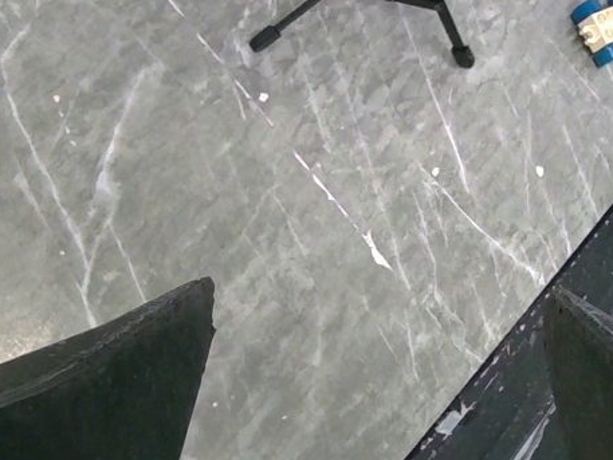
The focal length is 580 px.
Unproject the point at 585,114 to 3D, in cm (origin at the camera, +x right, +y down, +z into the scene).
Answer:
(26.4, -11.0, 51.5)

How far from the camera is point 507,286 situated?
0.447m

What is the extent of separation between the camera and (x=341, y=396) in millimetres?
390

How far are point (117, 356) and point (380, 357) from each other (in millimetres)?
316

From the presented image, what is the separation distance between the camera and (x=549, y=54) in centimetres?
51.8

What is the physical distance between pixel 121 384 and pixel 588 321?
3.47 inches

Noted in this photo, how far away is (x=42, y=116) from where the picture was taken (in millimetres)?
375

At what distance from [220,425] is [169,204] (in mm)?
141

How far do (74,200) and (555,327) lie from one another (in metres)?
0.312

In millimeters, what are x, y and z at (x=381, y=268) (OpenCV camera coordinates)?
(55, 28, 418)

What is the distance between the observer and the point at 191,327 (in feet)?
0.456

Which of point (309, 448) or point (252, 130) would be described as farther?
point (252, 130)

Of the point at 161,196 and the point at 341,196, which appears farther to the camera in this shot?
the point at 341,196

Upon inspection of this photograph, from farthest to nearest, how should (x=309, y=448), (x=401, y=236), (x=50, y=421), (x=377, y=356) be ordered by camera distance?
(x=401, y=236)
(x=377, y=356)
(x=309, y=448)
(x=50, y=421)

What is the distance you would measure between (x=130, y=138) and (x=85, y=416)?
1.024ft

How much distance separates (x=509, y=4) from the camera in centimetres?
51.5

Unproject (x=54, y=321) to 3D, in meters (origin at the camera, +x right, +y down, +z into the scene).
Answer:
(-0.140, 0.051, 0.352)

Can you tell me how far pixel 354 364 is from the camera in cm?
39.7

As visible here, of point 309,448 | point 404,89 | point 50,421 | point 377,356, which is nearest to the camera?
point 50,421

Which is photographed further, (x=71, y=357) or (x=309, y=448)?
(x=309, y=448)

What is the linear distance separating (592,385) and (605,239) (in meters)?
0.442

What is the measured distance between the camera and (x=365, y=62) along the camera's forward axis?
17.80 inches

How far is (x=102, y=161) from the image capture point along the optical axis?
1.243 feet
